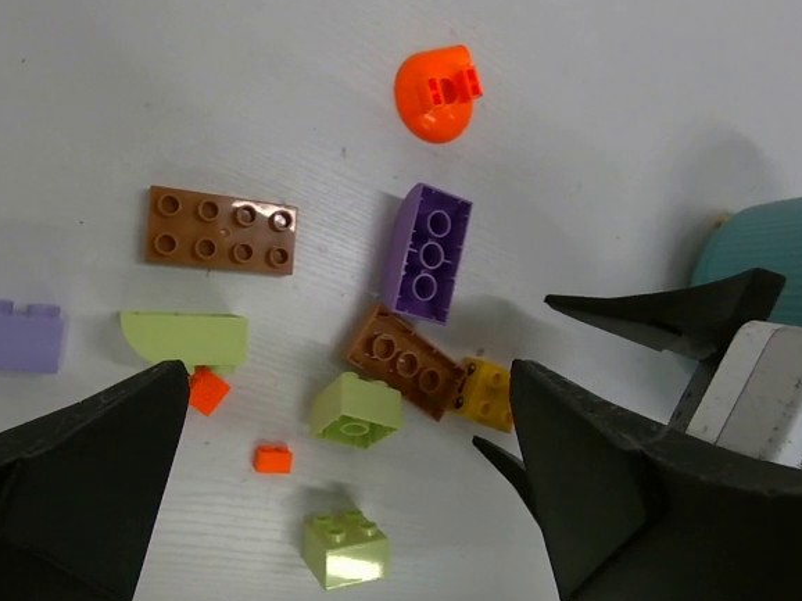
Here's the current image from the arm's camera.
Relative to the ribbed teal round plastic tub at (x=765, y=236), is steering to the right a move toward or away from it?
Toward.
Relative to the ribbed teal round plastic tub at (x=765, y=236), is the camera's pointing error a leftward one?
Yes.
